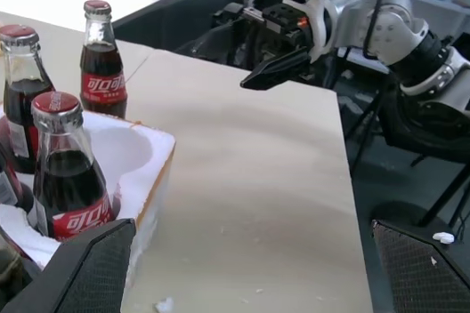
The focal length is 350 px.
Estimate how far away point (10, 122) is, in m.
0.296
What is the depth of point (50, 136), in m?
0.208
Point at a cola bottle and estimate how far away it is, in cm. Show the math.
Location: (103, 92)
Endpoints: (81, 59), (120, 58)
Size in pixels = sqrt((120 - 81)^2 + (59 - 58)^2) = 39 px
Actual size: about 4.2 cm
Distance = focal length * actual size / size in pixels = 350 * 4.2 / 39 = 37.7 cm
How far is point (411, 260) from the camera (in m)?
0.084
